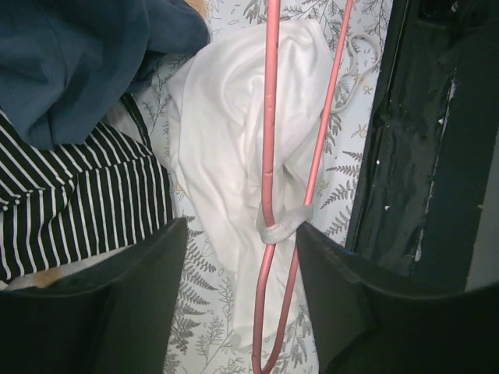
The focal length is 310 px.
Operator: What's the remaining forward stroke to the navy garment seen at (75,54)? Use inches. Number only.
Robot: 6.4
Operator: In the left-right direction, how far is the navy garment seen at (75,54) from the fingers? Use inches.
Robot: 5.4 left
